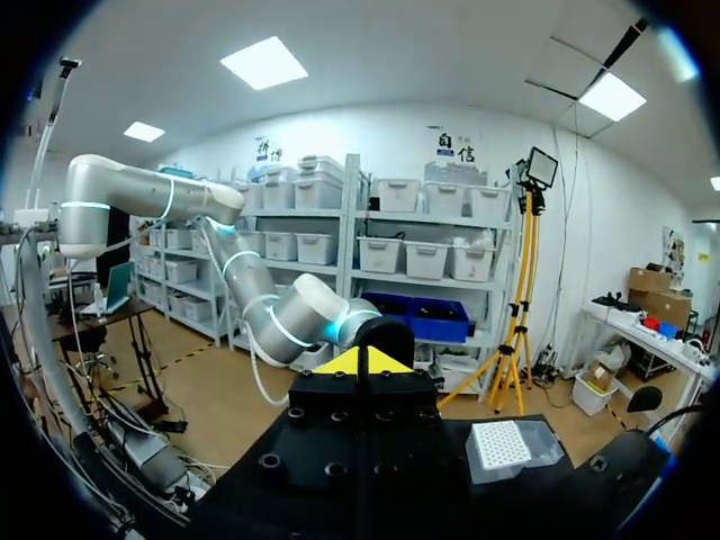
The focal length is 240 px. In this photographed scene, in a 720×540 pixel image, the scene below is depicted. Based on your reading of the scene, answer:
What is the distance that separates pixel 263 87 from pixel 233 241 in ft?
7.007

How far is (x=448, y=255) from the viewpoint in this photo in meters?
1.565

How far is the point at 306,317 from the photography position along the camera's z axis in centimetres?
36.8

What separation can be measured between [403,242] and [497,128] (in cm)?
162.4

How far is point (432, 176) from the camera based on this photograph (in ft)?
6.530

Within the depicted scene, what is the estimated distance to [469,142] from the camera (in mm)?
1887

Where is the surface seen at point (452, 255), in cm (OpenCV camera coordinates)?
(58.0, -4.5, 149.6)

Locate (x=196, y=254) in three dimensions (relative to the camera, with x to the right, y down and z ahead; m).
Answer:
(-1.747, -0.081, 2.011)

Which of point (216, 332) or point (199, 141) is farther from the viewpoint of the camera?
point (199, 141)

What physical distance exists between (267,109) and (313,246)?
186.1cm

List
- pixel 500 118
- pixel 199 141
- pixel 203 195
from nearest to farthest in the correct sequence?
pixel 203 195, pixel 500 118, pixel 199 141

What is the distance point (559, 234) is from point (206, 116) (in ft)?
13.872

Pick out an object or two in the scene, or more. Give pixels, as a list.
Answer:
- tip box [513,446]

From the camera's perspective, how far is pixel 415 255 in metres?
1.490

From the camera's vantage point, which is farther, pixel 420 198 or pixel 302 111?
pixel 302 111

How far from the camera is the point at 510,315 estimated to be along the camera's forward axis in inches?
55.53

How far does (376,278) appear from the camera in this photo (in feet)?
5.308

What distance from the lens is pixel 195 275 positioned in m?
2.499
